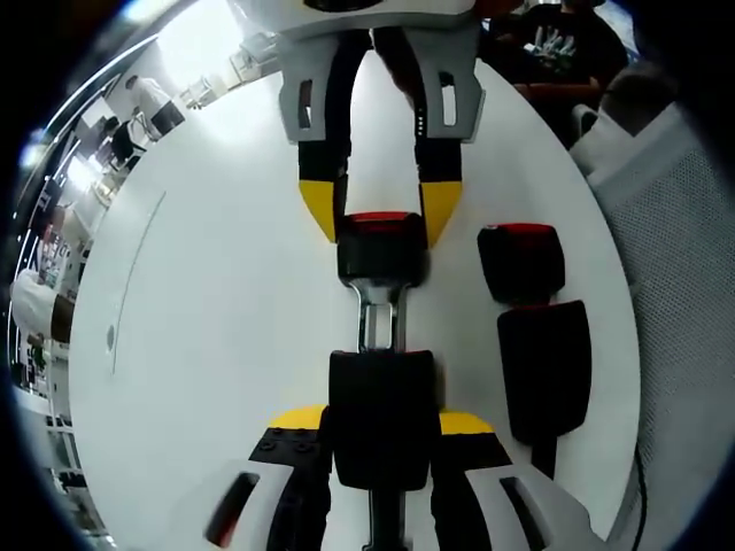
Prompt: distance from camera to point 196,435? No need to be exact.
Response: 5 in.

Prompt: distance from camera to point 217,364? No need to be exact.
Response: 6 in.

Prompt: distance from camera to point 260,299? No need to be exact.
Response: 6 in.

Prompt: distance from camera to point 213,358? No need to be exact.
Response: 6 in.

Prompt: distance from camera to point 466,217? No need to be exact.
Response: 6 in.

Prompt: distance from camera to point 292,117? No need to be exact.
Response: 4 in.

